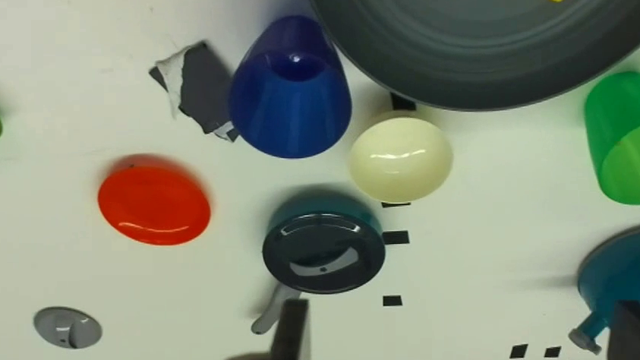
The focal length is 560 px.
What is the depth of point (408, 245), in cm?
54.7
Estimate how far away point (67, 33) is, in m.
0.39
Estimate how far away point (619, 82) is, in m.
0.40
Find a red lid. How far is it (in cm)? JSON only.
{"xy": [152, 200], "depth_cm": 48.8}
